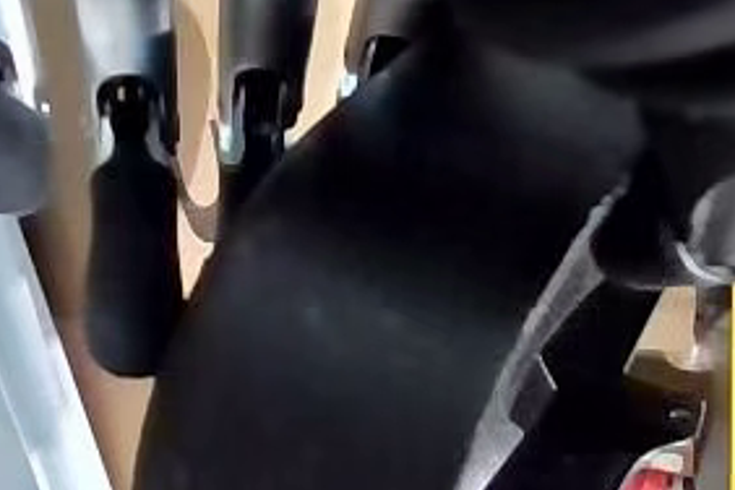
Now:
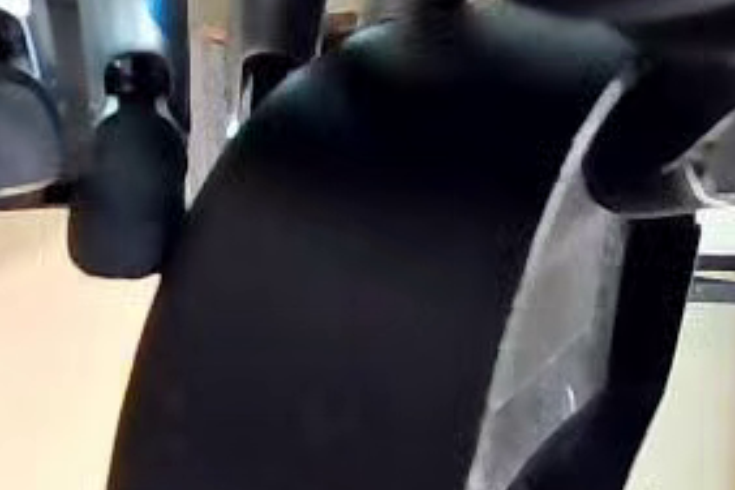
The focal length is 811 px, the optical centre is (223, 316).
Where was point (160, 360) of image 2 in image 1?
on the gripper
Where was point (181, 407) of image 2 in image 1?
on the gripper
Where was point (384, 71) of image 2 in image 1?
on the gripper
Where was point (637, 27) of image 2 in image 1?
on the gripper
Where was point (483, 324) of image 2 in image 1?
on the gripper
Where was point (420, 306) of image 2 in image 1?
on the gripper
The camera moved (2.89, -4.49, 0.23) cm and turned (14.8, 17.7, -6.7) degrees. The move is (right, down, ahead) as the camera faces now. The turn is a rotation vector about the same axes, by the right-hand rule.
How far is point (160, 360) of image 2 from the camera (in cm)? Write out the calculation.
Match in image 1: it moves with the camera, so can't triangulate
Estimated depth ~ 11.3 cm
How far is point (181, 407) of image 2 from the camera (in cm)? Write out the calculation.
Match in image 1: it moves with the camera, so can't triangulate
Estimated depth ~ 10.9 cm
